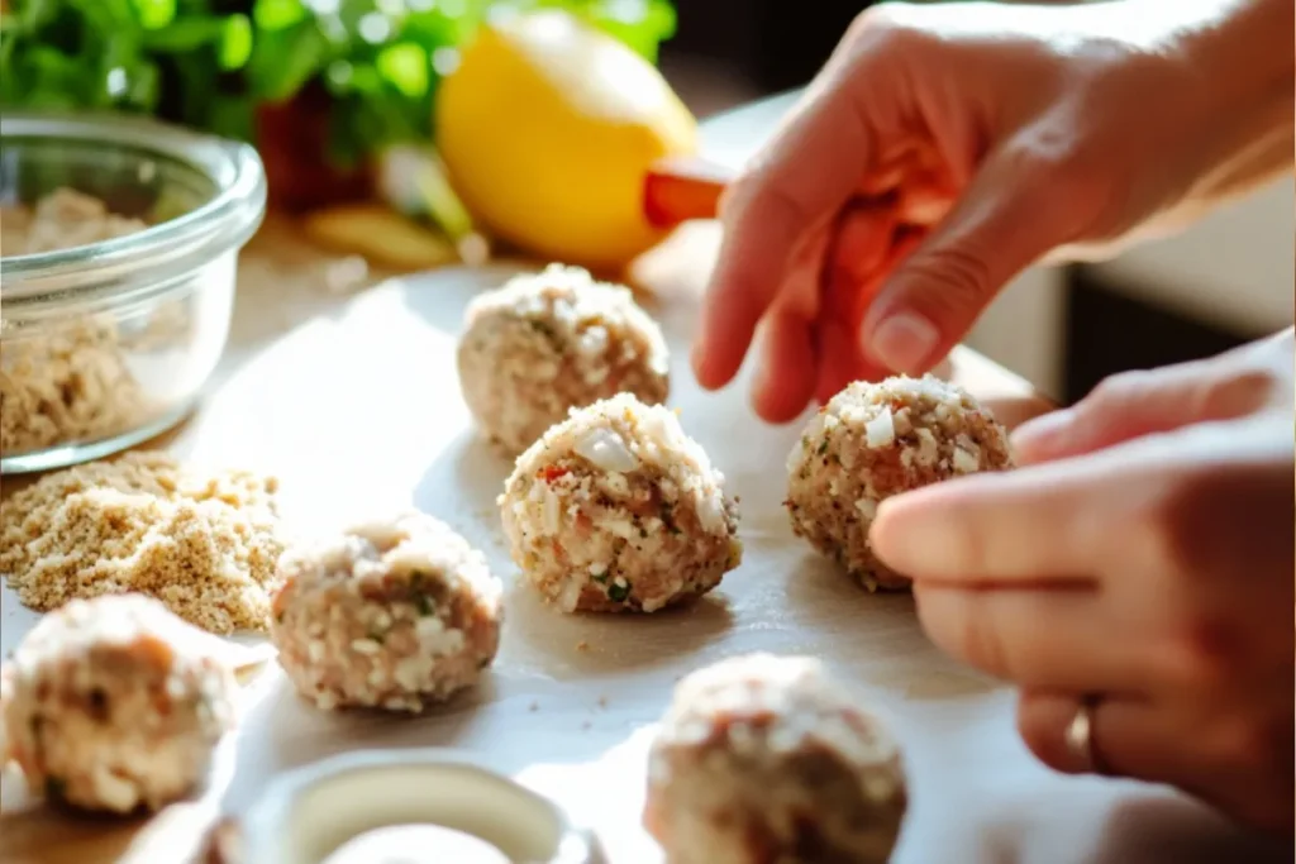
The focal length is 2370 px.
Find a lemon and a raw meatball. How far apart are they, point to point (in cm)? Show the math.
Lemon: pixel (557, 138), depth ~ 62.2 cm
Raw meatball: pixel (618, 510), depth ~ 46.2 cm
Offset across the image ~ 9.5 cm
Depth offset = 62.2 - 46.2 = 16.0 cm
Total distance = sqrt(offset across the image**2 + depth offset**2) = sqrt(9.5**2 + 16.0**2) = 18.6 cm
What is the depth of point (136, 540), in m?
0.472
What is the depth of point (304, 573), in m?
0.434
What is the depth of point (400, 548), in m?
0.435
